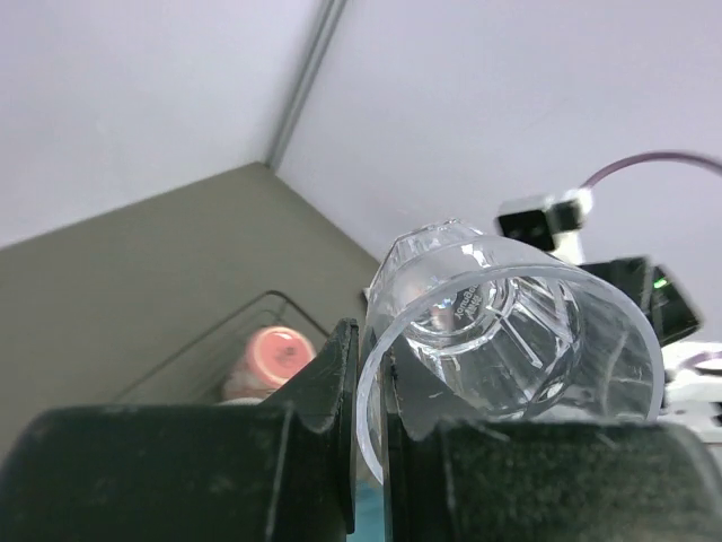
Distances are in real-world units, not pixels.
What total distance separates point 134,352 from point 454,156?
24.70 inches

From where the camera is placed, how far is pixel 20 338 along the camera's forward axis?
0.538 meters

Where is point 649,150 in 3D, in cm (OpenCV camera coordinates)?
(44.3, -19.0, 68.3)

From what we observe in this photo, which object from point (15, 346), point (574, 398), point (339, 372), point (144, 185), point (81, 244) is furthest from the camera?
point (144, 185)

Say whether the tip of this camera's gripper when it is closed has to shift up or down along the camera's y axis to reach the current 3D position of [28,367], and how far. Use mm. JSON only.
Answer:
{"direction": "down", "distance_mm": 95}

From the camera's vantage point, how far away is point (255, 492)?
0.030 meters

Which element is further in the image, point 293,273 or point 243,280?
point 293,273

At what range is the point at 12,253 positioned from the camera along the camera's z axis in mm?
603

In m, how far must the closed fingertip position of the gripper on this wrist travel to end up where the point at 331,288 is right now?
0.698

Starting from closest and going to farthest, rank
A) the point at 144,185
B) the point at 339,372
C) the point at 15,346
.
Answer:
the point at 339,372 → the point at 15,346 → the point at 144,185

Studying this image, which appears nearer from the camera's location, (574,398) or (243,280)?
(574,398)

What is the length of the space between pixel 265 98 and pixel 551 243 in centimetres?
70.3

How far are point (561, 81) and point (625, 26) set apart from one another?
106 mm

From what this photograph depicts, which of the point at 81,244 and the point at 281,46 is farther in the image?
the point at 281,46

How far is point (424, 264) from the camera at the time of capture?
139 mm

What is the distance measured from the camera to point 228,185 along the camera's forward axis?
0.908 m

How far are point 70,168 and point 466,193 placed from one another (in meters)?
0.653

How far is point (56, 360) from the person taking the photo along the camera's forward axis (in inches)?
21.25

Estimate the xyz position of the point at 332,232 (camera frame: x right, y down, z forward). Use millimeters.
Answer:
(-75, -86, 961)

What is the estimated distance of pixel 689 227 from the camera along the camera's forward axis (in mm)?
702

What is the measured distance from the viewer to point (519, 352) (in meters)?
0.178

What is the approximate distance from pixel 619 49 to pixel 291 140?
64.2cm

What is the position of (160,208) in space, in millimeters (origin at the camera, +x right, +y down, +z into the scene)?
(-368, -113, 782)

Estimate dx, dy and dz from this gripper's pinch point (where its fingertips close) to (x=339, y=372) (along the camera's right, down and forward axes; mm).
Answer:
(-7, 3, -54)

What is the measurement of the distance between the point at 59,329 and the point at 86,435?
0.656 m

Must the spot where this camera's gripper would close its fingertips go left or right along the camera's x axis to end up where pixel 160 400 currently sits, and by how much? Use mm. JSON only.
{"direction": "left", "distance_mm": 267}

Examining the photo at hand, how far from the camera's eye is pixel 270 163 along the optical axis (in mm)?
1025
